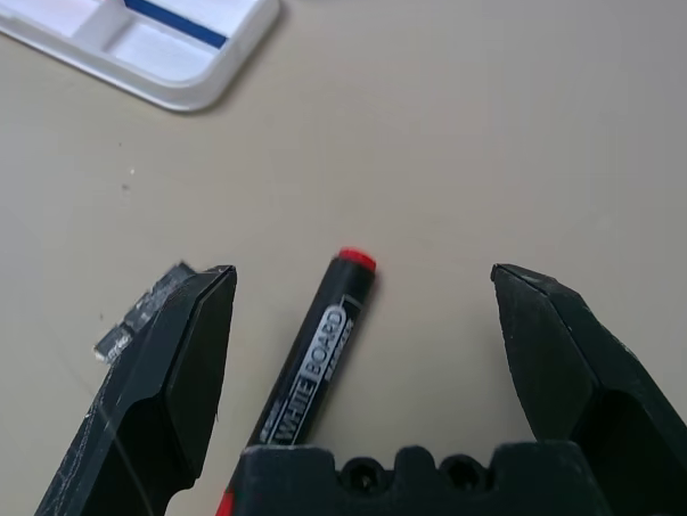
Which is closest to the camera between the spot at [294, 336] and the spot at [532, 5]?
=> spot at [294, 336]
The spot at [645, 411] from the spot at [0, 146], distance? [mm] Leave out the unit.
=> 230
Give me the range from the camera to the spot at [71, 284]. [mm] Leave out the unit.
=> 165
